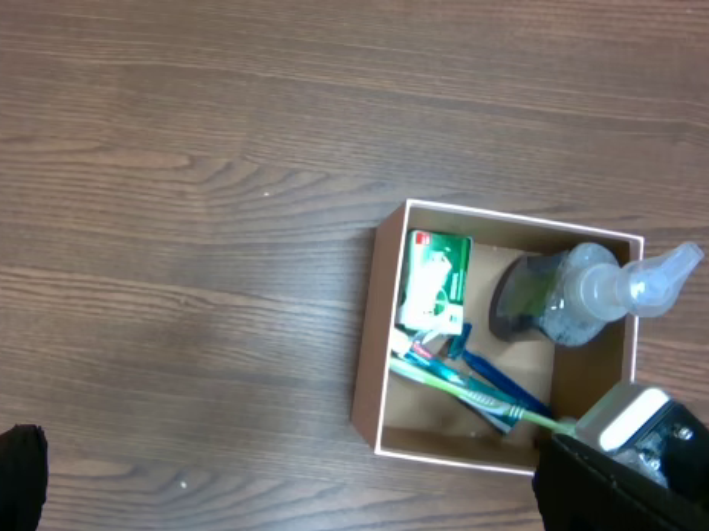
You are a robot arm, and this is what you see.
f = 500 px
the bottle at pixel (x=567, y=292) L/R: right
TCP to the bottle at pixel (x=567, y=292) along tool axis: 9.6 inches
